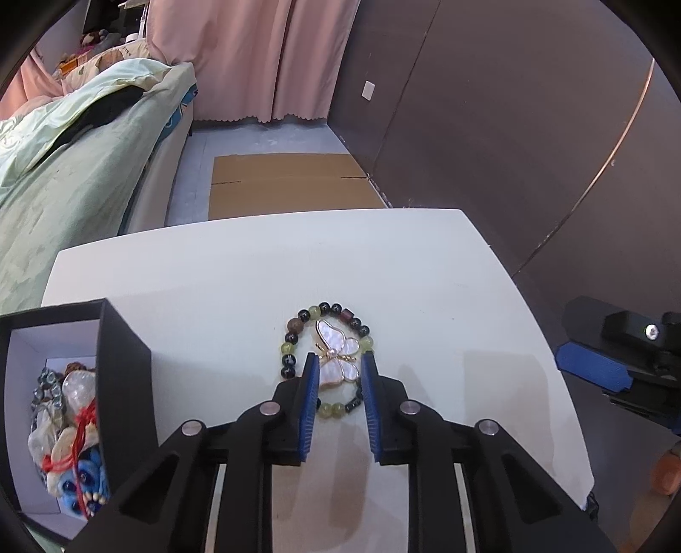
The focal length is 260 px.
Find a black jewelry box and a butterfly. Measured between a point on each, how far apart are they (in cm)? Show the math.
Black jewelry box: at (128, 373), depth ≈ 8.9 cm
Butterfly: at (336, 348), depth ≈ 15.6 cm
Offset across the image ≈ 9.8 cm
Depth offset = 15.6 − 8.9 = 6.7 cm
Total distance = √(offset across the image² + depth offset²) = √(9.8² + 6.7²) = 11.9 cm
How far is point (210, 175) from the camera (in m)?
0.928
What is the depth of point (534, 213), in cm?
46.8
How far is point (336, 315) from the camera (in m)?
0.170
